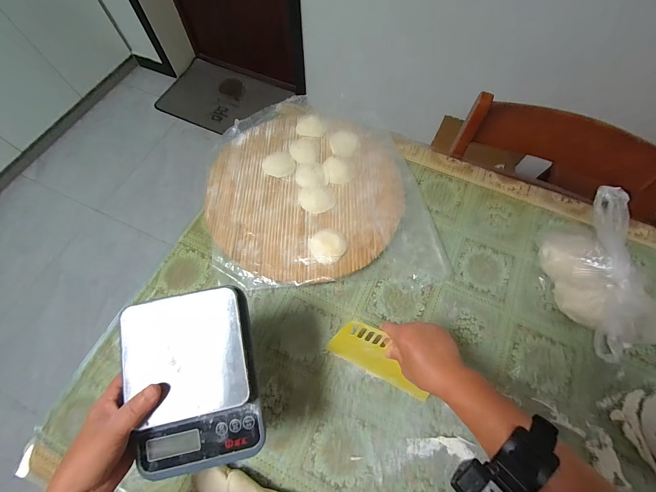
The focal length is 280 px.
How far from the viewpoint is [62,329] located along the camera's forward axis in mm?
1235

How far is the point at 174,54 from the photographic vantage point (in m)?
1.695

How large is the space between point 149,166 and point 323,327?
5.099ft

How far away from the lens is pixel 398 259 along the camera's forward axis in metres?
0.521

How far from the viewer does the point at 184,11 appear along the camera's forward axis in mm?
1621

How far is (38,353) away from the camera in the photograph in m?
1.202

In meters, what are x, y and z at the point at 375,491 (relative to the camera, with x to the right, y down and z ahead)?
(0.069, 0.351, 0.397)

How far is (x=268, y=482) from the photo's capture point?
402 mm

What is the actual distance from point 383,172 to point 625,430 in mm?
578

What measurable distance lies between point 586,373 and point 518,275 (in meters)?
0.183

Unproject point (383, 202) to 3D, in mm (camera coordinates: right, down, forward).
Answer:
(112, -88, 559)

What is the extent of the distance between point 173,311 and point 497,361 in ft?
1.631

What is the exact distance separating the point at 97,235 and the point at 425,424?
1.602 metres

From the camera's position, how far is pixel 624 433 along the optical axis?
423 mm

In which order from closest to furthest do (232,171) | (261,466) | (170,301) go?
(170,301) < (261,466) < (232,171)

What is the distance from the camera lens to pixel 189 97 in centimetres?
163.0

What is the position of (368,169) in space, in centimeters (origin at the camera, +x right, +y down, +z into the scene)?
(8.7, -16.2, 59.0)

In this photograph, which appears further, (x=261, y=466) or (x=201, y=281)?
(x=201, y=281)

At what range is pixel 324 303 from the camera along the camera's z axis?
0.506 metres

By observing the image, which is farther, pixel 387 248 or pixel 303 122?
pixel 303 122

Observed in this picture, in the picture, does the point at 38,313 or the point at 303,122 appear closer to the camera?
the point at 303,122

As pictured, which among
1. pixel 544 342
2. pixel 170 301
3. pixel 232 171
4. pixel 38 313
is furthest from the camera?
pixel 38 313

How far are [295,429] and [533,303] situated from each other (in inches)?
18.46
